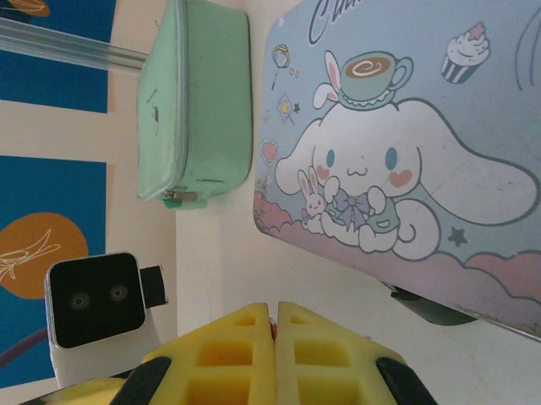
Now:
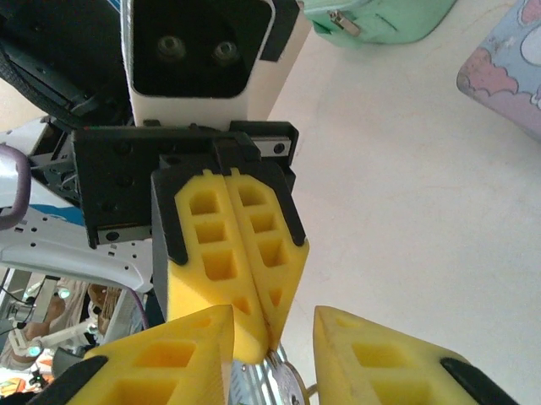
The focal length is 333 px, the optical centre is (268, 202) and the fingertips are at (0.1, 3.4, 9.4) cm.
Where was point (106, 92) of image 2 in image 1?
out of view
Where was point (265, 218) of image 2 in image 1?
out of view
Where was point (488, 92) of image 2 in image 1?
[276, 228]
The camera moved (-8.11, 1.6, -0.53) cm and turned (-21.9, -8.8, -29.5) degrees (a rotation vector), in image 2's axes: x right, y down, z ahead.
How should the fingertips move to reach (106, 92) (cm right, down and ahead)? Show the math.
Same point in image 1: out of view, so can't triangulate
Depth ≈ 18.3 cm
Right of the camera = (x − centre x) × depth / focal length = (106 − 268) × 18.3 / 333 = -8.9 cm
Down from the camera = (y − centre y) × depth / focal length = (92 − 202) × 18.3 / 333 = -6.0 cm
From the fingertips = (right, down, depth) − fingertips = (-8.9, -6.0, 18.3) − (0.1, 3.4, 9.4) = (-9.0, -9.4, 8.9) cm
Is that point where the fingertips would close? no
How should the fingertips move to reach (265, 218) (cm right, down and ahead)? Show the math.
Same point in image 1: out of view, so can't triangulate
Depth ≈ 11.9 cm
Right of the camera = (x − centre x) × depth / focal length = (265 − 268) × 11.9 / 333 = -0.1 cm
Down from the camera = (y − centre y) × depth / focal length = (218 − 202) × 11.9 / 333 = 0.6 cm
From the fingertips = (right, down, depth) − fingertips = (-0.1, 0.6, 11.9) − (0.1, 3.4, 9.4) = (-0.2, -2.8, 2.5) cm
Is that point where the fingertips would close? no
